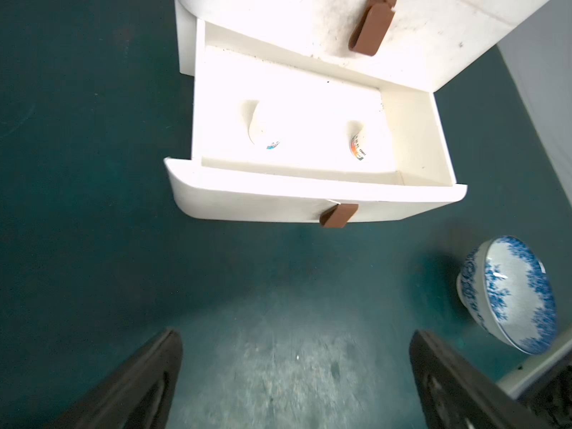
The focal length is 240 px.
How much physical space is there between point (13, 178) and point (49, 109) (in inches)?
2.26

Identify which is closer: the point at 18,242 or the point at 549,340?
the point at 18,242

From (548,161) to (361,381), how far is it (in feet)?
1.832

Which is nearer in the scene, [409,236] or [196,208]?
[196,208]

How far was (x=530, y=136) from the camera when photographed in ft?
1.480

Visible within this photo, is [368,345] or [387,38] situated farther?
[368,345]

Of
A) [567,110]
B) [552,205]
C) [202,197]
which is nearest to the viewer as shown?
[202,197]

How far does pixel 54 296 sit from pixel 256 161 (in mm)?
178

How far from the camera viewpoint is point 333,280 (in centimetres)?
24.3

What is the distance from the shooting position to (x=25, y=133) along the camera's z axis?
19.0 cm

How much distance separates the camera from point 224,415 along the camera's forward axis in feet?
0.619

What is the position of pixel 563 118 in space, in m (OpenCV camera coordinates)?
(0.581, -0.187, 0.469)

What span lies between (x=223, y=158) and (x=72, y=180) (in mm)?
115

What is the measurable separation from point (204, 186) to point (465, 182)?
0.379 meters

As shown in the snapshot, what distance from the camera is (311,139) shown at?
0.270 meters

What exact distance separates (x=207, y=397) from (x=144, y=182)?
0.168 meters

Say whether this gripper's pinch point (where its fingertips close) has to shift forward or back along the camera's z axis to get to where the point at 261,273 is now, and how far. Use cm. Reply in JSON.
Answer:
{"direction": "forward", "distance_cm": 12.5}

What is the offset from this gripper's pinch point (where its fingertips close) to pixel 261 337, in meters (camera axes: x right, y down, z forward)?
(-0.025, 0.050, 0.113)

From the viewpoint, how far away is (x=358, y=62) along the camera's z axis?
0.678ft

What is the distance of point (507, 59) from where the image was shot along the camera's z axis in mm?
538

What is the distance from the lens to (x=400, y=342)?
0.251 m

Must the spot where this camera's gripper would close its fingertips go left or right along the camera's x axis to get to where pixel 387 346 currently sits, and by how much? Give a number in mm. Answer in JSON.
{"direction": "right", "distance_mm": 100}

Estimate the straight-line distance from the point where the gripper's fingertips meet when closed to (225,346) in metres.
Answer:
0.127

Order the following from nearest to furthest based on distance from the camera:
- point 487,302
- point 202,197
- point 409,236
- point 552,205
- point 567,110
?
point 202,197, point 487,302, point 409,236, point 552,205, point 567,110

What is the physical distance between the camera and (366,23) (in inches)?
6.50

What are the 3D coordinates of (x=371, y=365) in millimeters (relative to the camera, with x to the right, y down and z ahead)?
(84, 138, 235)

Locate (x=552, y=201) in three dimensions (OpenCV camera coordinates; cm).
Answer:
(49.5, -2.3, 42.1)
